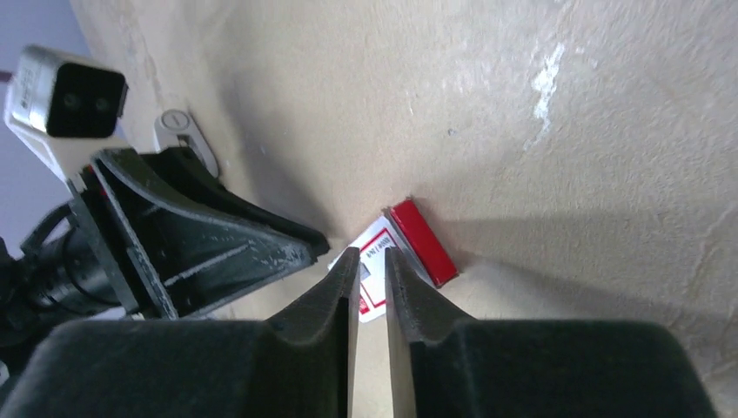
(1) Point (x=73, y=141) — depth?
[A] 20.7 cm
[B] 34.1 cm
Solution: A
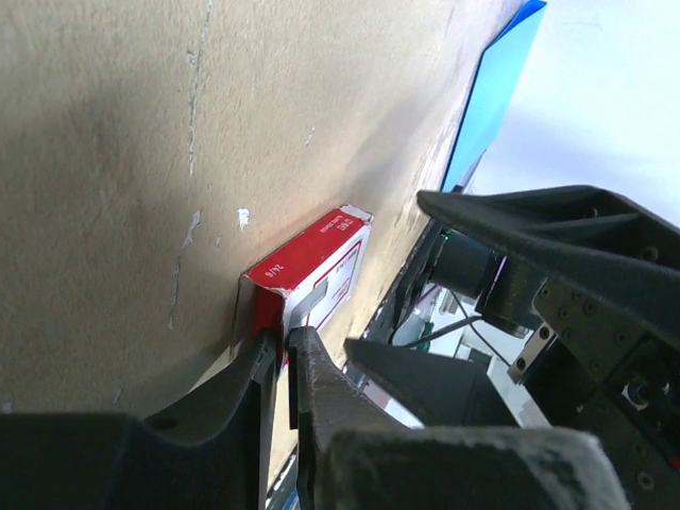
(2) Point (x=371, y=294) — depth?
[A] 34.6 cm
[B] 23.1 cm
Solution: A
